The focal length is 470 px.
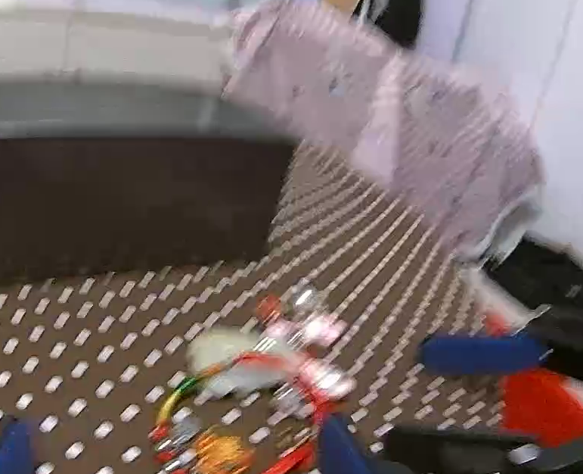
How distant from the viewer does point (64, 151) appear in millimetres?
151

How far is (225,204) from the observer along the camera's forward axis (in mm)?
208

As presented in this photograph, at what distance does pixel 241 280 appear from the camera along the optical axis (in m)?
0.221

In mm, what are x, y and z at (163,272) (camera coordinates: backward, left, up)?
(-205, 57, -16)

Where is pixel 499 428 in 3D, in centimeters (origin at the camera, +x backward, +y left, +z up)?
(-18.9, -10.1, -8.1)

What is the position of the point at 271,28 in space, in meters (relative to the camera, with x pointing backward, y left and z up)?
(-1.095, 0.026, 0.521)

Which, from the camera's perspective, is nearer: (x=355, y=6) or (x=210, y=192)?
(x=210, y=192)

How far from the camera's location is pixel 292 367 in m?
0.168

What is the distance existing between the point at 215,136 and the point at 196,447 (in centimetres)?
11.9

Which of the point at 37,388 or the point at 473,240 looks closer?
the point at 37,388

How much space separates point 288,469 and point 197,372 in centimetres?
4.7

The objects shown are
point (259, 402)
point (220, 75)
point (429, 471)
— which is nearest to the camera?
point (429, 471)

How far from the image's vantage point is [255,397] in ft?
0.517

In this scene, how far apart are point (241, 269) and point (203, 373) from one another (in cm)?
8.3

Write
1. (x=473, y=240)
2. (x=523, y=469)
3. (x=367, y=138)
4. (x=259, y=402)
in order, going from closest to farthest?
(x=523, y=469) < (x=259, y=402) < (x=367, y=138) < (x=473, y=240)

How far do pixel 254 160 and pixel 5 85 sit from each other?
0.411 feet

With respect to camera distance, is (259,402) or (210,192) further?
(210,192)

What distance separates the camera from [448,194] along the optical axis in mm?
1117

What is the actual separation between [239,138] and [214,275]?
2.56 inches

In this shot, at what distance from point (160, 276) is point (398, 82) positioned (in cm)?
78.0

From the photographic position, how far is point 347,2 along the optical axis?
1.247 m

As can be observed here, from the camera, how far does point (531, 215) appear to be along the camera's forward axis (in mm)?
1340

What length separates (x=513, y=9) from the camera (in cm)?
127.6
